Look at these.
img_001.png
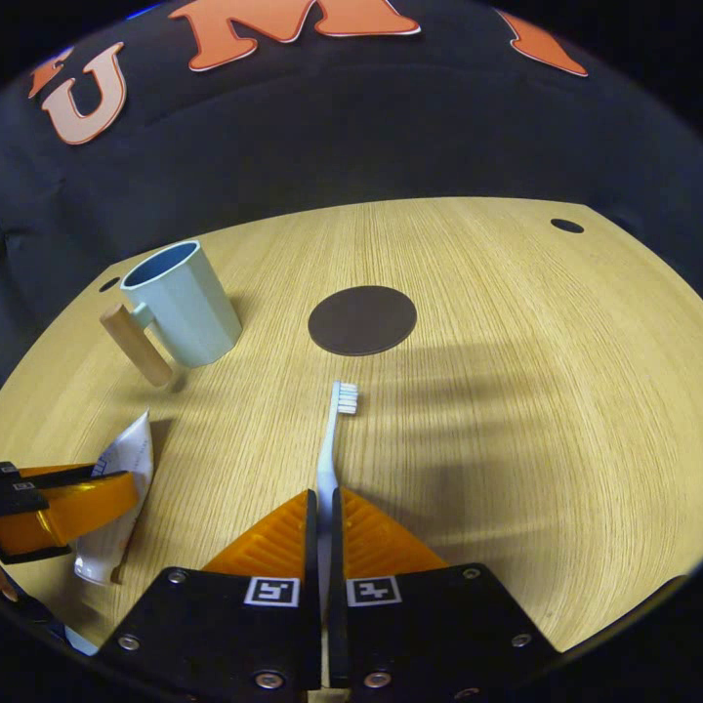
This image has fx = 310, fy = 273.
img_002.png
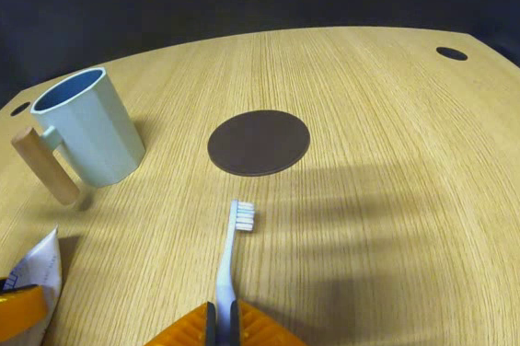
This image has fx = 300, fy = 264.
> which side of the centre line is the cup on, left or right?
left
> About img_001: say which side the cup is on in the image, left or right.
left
